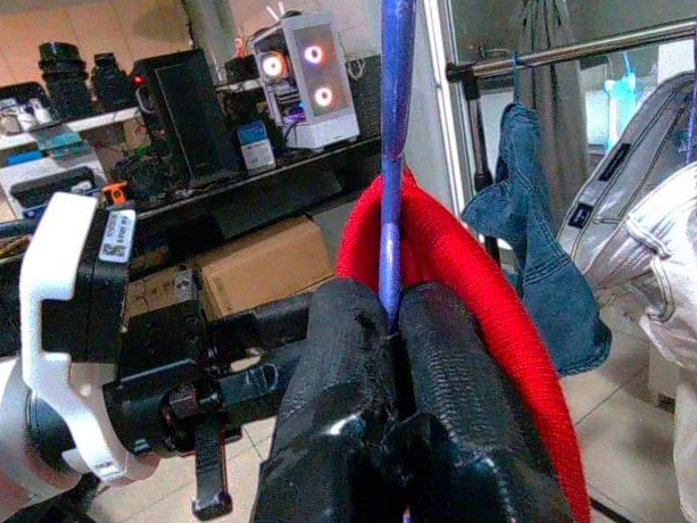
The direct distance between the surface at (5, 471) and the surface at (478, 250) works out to 18.5 centimeters.
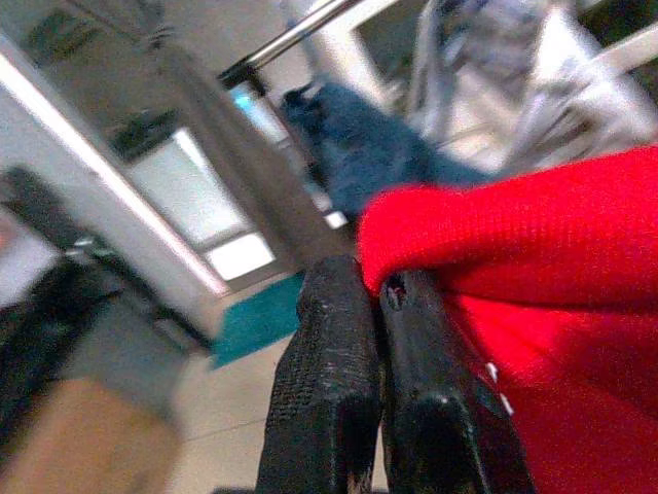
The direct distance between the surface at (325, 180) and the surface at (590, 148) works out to 36.0 centimeters.
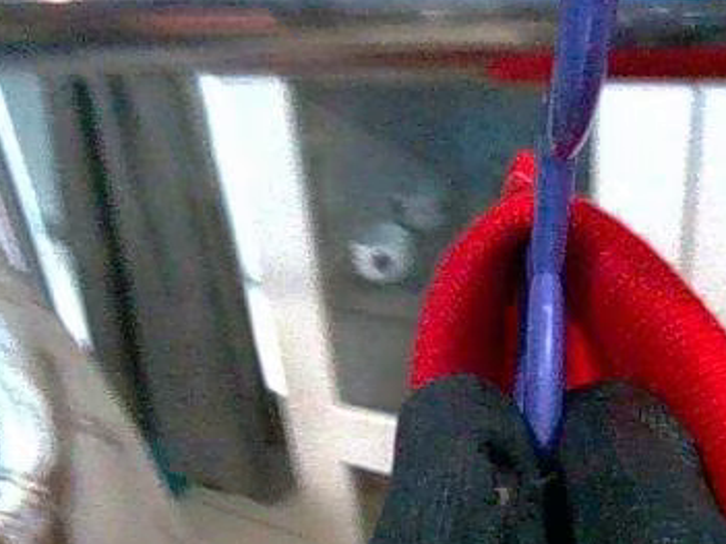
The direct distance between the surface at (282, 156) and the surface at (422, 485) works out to 62.6 centimeters.
